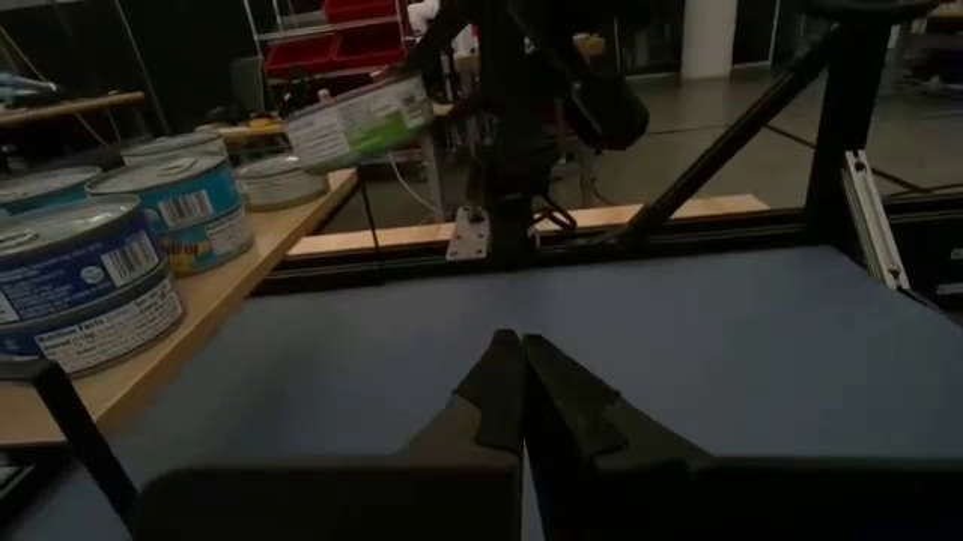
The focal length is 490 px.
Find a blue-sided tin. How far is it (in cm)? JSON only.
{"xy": [202, 245], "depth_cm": 32.2}
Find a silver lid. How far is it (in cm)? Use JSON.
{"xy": [35, 185], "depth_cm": 33.7}
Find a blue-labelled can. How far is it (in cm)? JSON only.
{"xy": [78, 247], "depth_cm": 21.5}
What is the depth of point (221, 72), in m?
3.860
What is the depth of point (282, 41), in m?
3.555
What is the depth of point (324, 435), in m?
0.384
